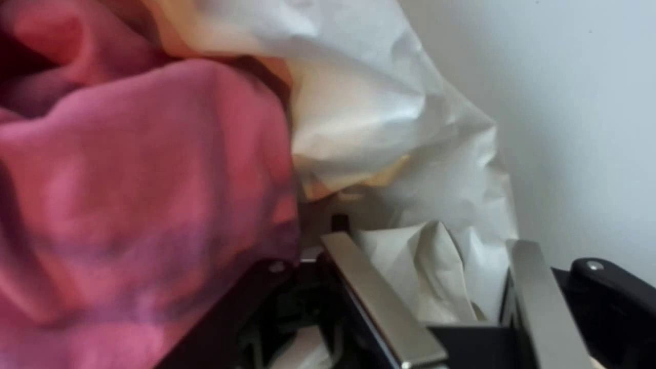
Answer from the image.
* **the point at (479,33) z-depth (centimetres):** 12.7
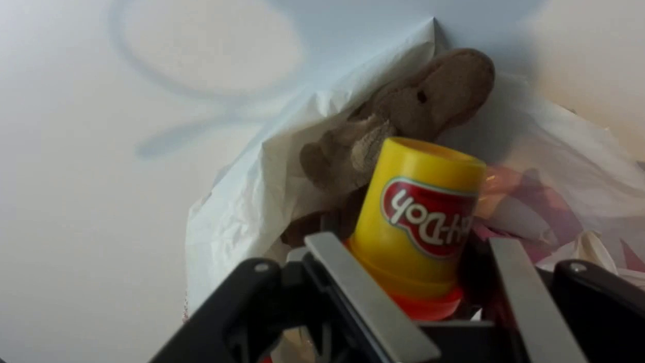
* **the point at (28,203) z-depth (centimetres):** 34.4
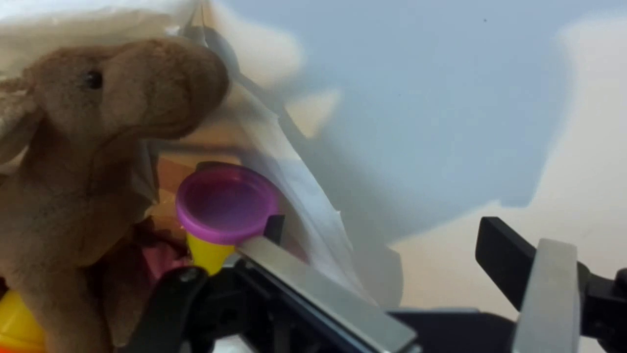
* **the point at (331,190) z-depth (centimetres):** 20.8
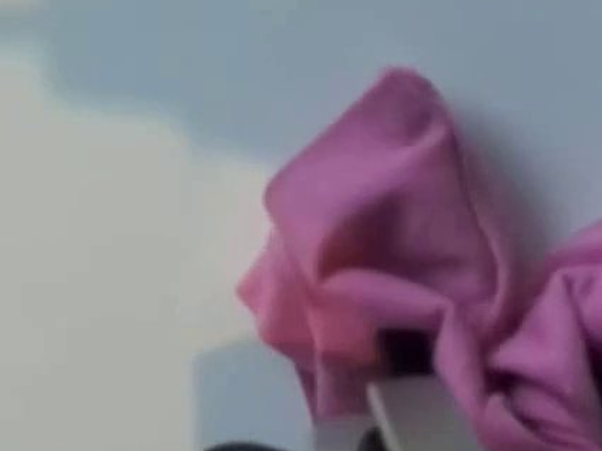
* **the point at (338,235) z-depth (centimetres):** 15.6
